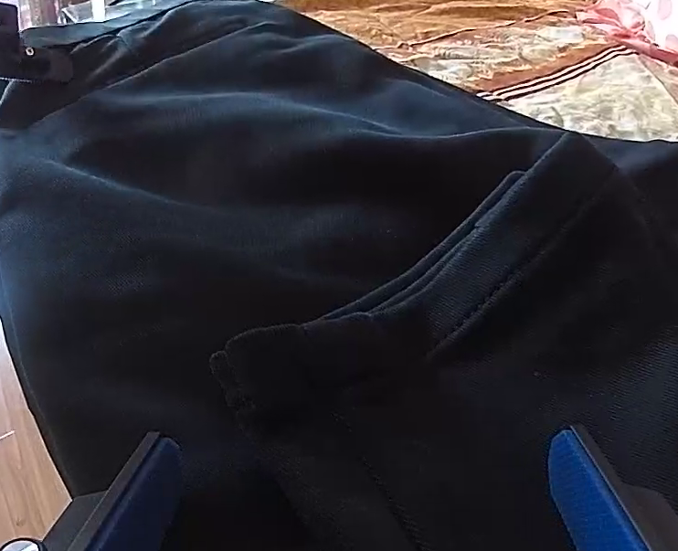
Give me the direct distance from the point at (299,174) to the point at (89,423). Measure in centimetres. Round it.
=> 11 cm
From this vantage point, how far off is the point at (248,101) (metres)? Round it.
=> Its depth is about 0.24 m.
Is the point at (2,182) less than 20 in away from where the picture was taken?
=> yes
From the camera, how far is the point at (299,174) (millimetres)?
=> Maybe 205 mm.
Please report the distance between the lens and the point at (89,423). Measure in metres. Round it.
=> It's roughly 0.14 m from the lens.
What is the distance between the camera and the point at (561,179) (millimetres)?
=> Depth: 151 mm.
